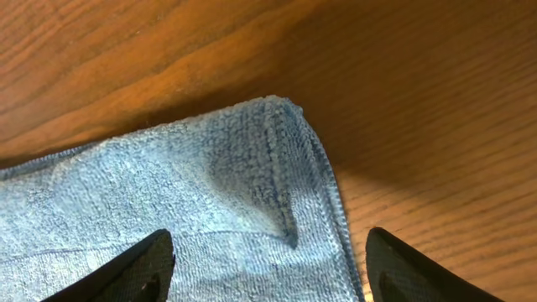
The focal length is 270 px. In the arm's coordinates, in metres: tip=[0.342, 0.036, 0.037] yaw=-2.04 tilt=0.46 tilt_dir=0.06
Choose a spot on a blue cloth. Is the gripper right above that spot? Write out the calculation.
Blue cloth: pixel (219, 176)
Going straight down, the gripper lands at: (274, 235)
Error right in the image ≈ -0.025 m
Error up in the image ≈ 0.022 m
Image right, in the arm's axes = (cos(yaw), sin(yaw)) = (cos(-2.04), sin(-2.04)) = (-0.452, -0.892)
Image up, in the arm's axes = (-sin(yaw), cos(yaw)) = (0.892, -0.452)
Move = error right × image right + error up × image up = -0.025 × (-0.452, -0.892) + 0.022 × (0.892, -0.452) = (0.031, 0.012) m
Goal = tip + move = (0.342, 0.036) + (0.031, 0.012) = (0.373, 0.048) m
Distance to move = √(0.031² + 0.012²) = 0.033 m
Lined up (within 0.02 m)? 0.033 ≥ 0.02, so no
